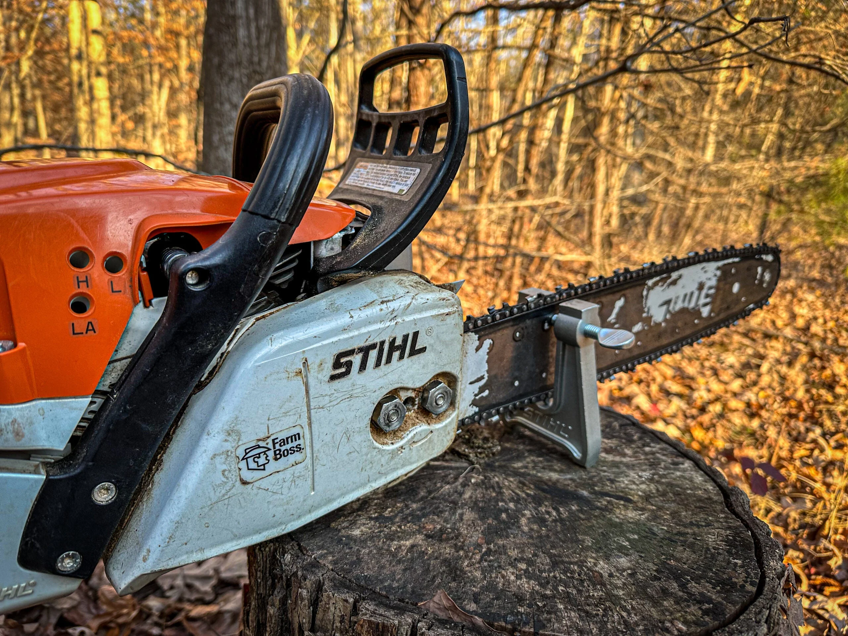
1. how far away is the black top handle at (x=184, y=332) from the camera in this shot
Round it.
Roughly 32 centimetres from the viewpoint.
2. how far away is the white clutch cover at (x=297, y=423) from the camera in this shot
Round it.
Roughly 35 centimetres from the viewpoint.
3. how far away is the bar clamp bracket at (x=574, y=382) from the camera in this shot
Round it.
Roughly 48 centimetres from the viewpoint.
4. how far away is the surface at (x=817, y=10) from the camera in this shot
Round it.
Roughly 67 centimetres from the viewpoint.
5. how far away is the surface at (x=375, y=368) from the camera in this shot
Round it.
Roughly 37 centimetres from the viewpoint.
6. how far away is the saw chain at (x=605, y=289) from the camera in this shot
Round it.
Roughly 50 centimetres from the viewpoint.
